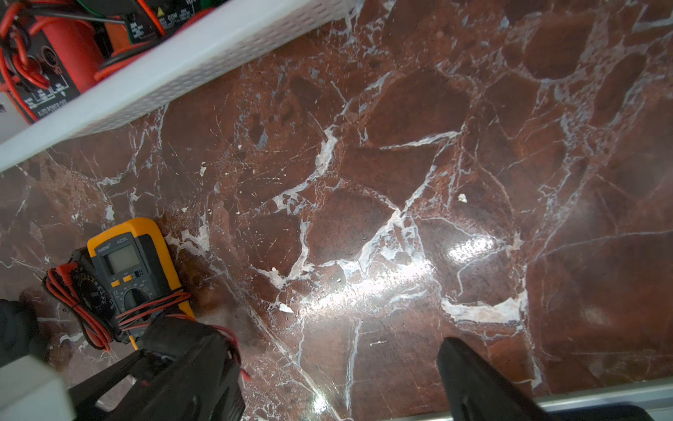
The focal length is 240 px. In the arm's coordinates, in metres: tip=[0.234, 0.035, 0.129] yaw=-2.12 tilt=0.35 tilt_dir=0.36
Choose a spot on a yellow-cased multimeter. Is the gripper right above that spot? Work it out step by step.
Yellow-cased multimeter: pixel (134, 262)
Where the gripper would land: (368, 236)
Offset right in the image ≈ -0.245 m
Offset up in the image ≈ -0.043 m
Image right, in the arm's axes = (cos(yaw), sin(yaw)) = (cos(-2.12), sin(-2.12)) = (-0.522, -0.853)
Image up, in the arm's axes = (-sin(yaw), cos(yaw)) = (0.853, -0.522)
Move = offset right × image right + offset up × image up = -0.245 × (-0.522, -0.853) + (-0.043) × (0.853, -0.522) = (0.091, 0.231) m
New position = tip + move = (0.234, 0.035) + (0.091, 0.231) = (0.325, 0.266) m
Distance to move = √(0.091² + 0.231²) = 0.248 m
Lined up (within 0.02 m)? 0.248 ≥ 0.02, so no
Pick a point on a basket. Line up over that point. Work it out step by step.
Basket: pixel (182, 69)
Where the gripper would land: (368, 236)
Offset right in the image ≈ -0.077 m
Offset up in the image ≈ 0.104 m
Image right, in the arm's axes = (cos(yaw), sin(yaw)) = (cos(-2.12), sin(-2.12)) = (-0.522, -0.853)
Image up, in the arm's axes = (-sin(yaw), cos(yaw)) = (0.853, -0.522)
Move = offset right × image right + offset up × image up = -0.077 × (-0.522, -0.853) + 0.104 × (0.853, -0.522) = (0.129, 0.011) m
New position = tip + move = (0.234, 0.035) + (0.129, 0.011) = (0.363, 0.046) m
Distance to move = √(0.129² + 0.011²) = 0.129 m
Lined up already (within 0.02 m)? 0.129 ≥ 0.02, so no
